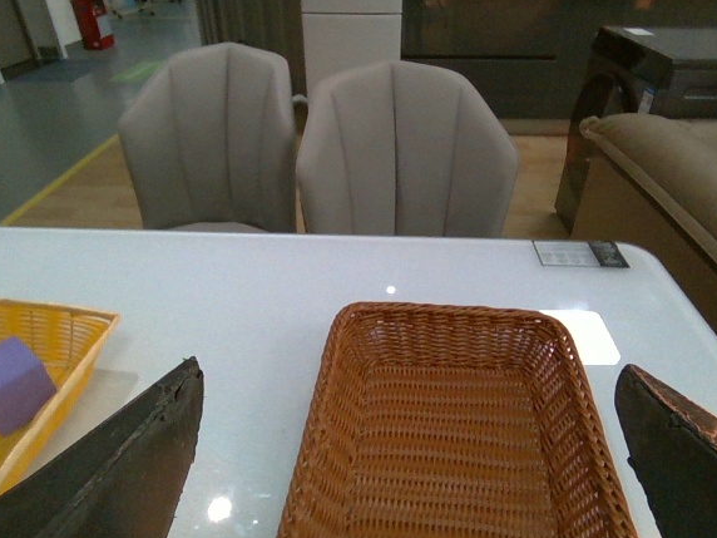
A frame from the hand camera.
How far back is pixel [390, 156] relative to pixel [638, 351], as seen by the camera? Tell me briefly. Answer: Close to 39.9cm.
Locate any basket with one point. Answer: [325, 435]
